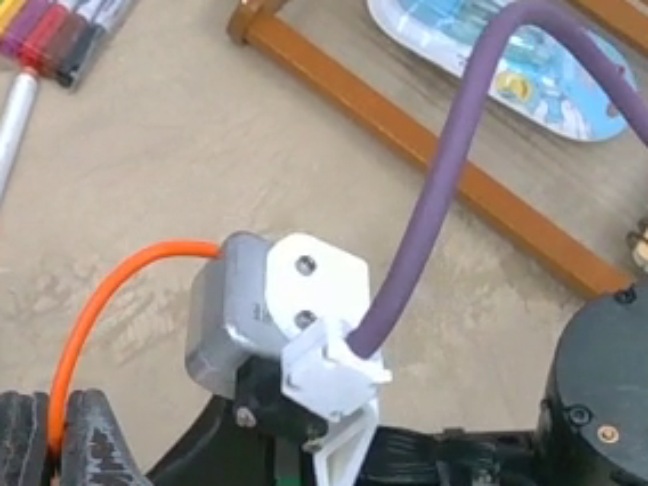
Is pixel x=569, y=211 farther from the camera than pixel x=293, y=443? Answer yes or no.
=> yes
Tell me the distance between pixel x=112, y=227 and pixel x=293, y=443.
=> Straight-line distance, pixel x=112, y=227 to pixel x=293, y=443: 26 centimetres.
Of pixel x=347, y=300 and pixel x=220, y=215, which sits deeper in the scene?
=> As for pixel x=347, y=300 and pixel x=220, y=215, the farther away is pixel x=220, y=215.
So how far is pixel x=277, y=96 from pixel x=338, y=236?
=> Pixel x=277, y=96 and pixel x=338, y=236 are 9 centimetres apart.
how about pixel x=338, y=236, is it farther than 70 centimetres from the camera
Answer yes or no.
=> no
Now find how far pixel x=220, y=215 is from pixel x=347, y=300.
=> Pixel x=220, y=215 lies at a distance from pixel x=347, y=300 of about 27 centimetres.
Estimate the camera's range to pixel x=277, y=96.
=> The camera's distance to pixel x=277, y=96 comes out to 57 centimetres.
What's the range from the camera to pixel x=112, y=227?
=> The range from the camera to pixel x=112, y=227 is 51 centimetres.
